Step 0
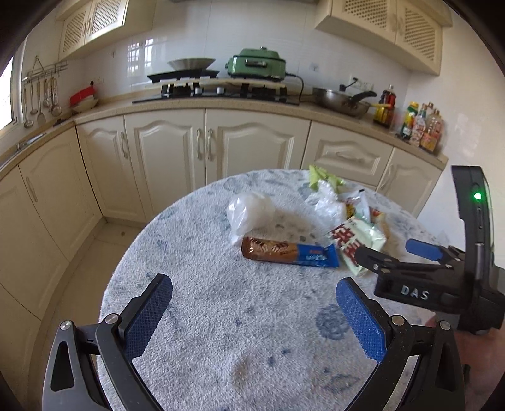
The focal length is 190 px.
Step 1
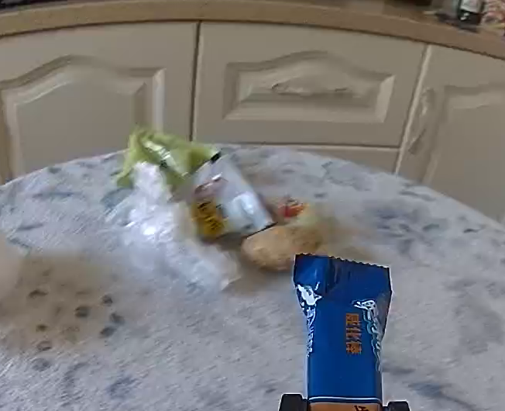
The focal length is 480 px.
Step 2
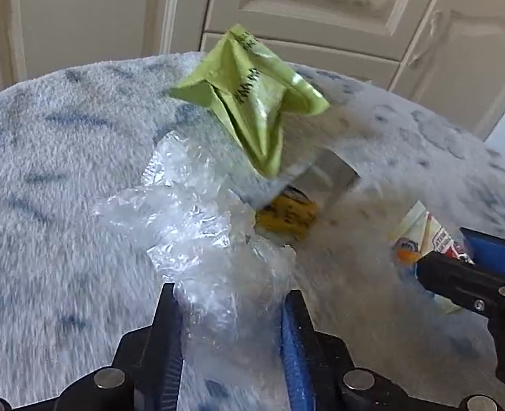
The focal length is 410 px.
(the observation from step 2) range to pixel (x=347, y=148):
19.3 cm
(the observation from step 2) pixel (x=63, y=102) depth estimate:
16.5 cm
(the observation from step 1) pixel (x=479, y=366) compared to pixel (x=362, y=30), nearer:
pixel (x=479, y=366)
